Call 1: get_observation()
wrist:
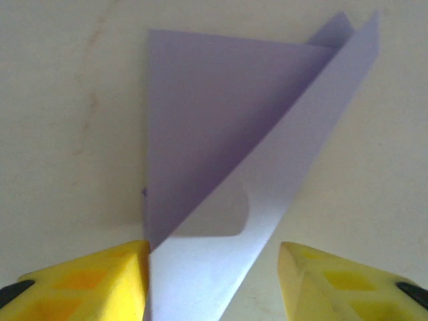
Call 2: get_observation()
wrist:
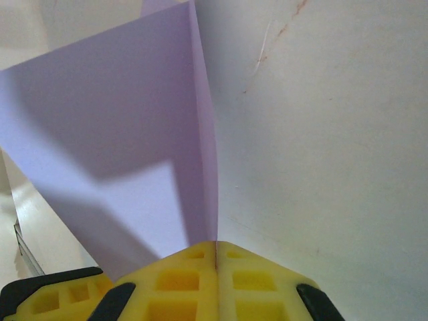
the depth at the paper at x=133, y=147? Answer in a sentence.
The depth of the paper at x=133, y=147 is 10.4 centimetres.
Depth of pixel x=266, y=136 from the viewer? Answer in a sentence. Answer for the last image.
In camera coordinates, pixel x=266, y=136 has a depth of 8.9 centimetres.
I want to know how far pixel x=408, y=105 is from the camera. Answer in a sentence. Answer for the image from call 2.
As far as I can tell, pixel x=408, y=105 is 6.1 centimetres from the camera.
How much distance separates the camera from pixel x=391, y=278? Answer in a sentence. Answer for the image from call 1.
Pixel x=391, y=278 lies at roughly 6.6 centimetres from the camera.
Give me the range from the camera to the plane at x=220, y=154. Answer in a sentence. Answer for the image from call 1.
From where the picture was taken, the plane at x=220, y=154 is about 10.0 centimetres away.
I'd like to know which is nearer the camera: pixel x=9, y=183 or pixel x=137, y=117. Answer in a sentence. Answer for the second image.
Looking at pixel x=9, y=183 and pixel x=137, y=117, what sits nearer the lens is pixel x=137, y=117.
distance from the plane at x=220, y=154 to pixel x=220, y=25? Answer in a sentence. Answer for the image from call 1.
The Euclidean distance from the plane at x=220, y=154 to pixel x=220, y=25 measures 4.5 centimetres.
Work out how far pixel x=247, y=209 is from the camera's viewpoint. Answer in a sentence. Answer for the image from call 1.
Pixel x=247, y=209 has a depth from the camera of 10.6 centimetres.
